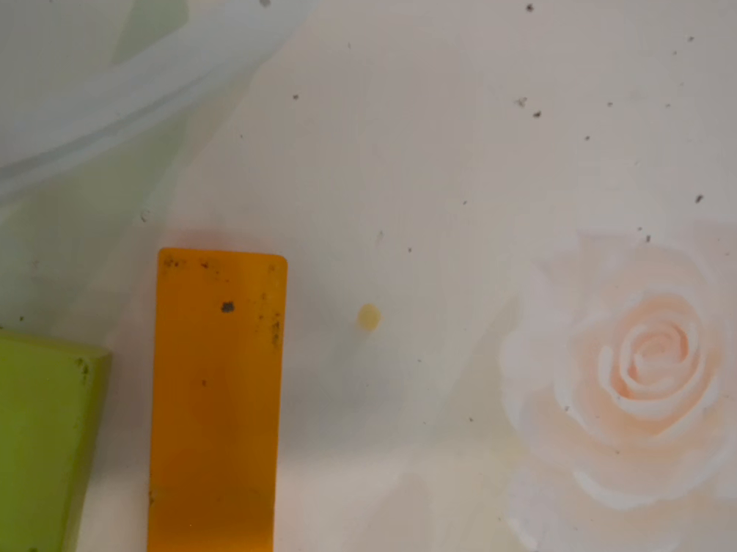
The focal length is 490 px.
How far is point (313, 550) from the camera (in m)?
0.132
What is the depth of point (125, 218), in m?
0.122
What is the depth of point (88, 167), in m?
0.120
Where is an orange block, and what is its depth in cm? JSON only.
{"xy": [218, 369], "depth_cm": 11.1}
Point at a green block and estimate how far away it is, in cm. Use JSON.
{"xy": [17, 406], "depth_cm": 10.7}
